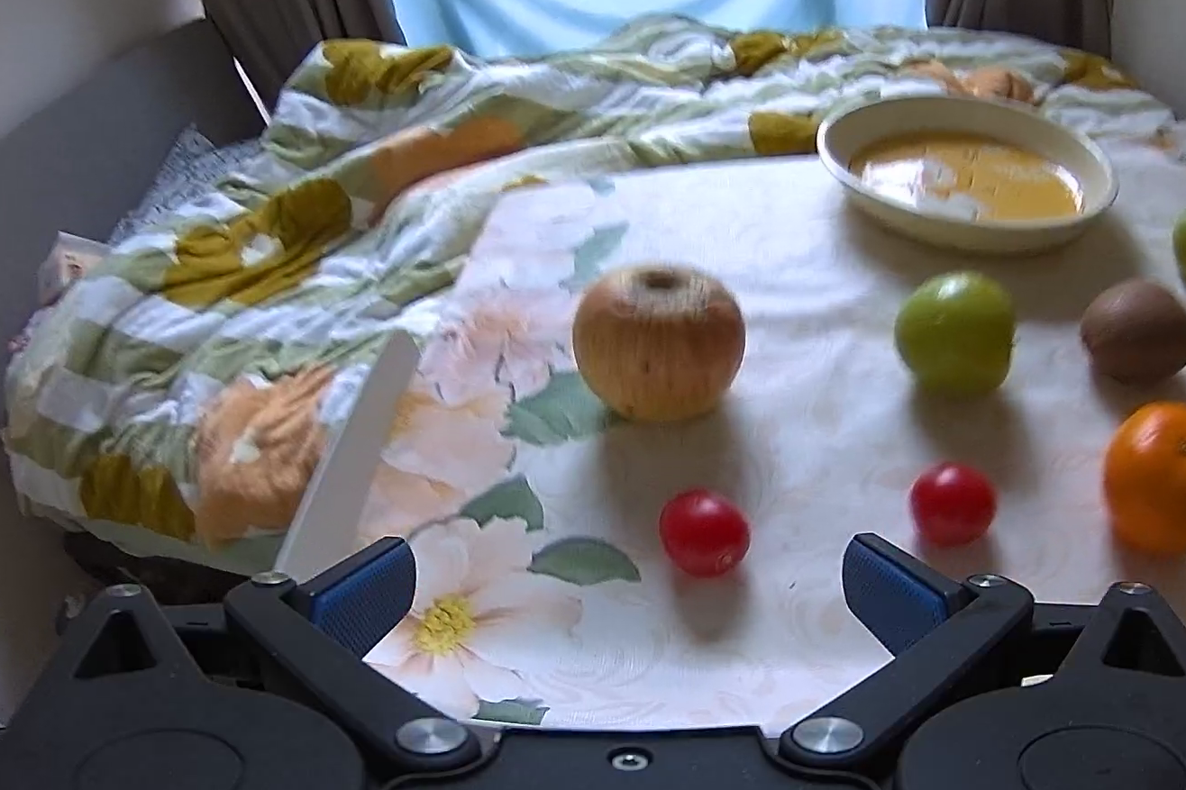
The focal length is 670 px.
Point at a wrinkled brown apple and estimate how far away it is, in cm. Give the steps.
Location: (657, 331)
Edge pixels: (573, 343), (744, 343)
Size in the image = 744 − 573 = 171 px
Physical size ≈ 6.8 cm
Distance = focal length × physical size ÷ size in the image = 670 × 6.8 ÷ 171 = 26.6 cm
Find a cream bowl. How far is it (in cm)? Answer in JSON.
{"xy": [853, 128], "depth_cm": 42.4}
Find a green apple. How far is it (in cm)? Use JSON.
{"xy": [957, 323], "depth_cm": 24.5}
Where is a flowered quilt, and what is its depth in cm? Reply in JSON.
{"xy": [187, 384], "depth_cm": 71.8}
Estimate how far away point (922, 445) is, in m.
0.257
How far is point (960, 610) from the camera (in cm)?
9.2
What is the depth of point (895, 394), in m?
0.279
